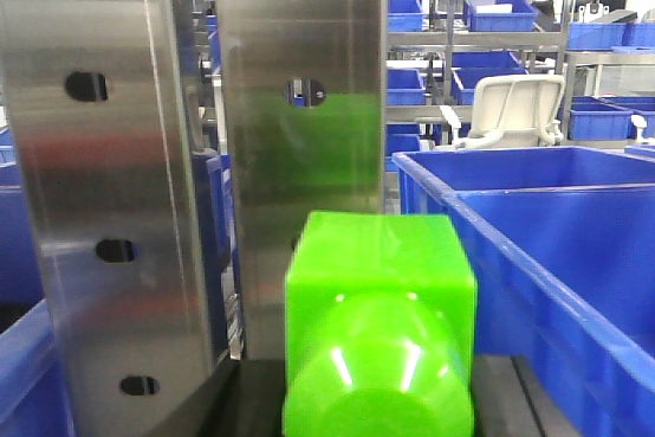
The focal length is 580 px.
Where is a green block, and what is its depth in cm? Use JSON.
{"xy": [378, 315], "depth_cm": 9.2}
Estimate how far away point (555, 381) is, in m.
0.339
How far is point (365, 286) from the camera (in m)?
0.097
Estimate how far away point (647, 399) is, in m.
0.236
